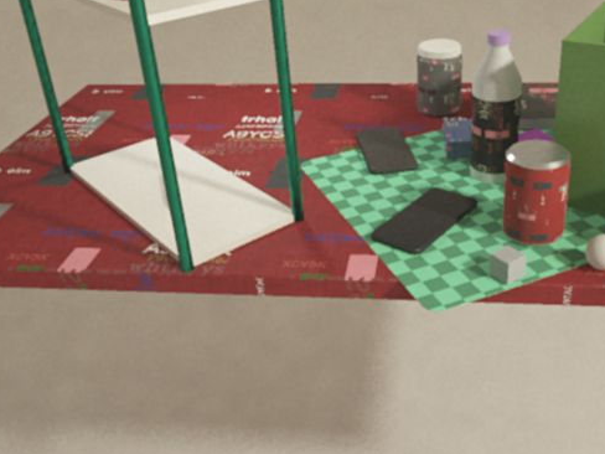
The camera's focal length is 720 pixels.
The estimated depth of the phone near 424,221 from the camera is 0.906 m.
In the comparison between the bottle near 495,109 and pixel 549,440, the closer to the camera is the bottle near 495,109.
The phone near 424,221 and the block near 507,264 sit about 0.154 m from each other.
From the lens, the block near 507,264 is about 0.777 m away.
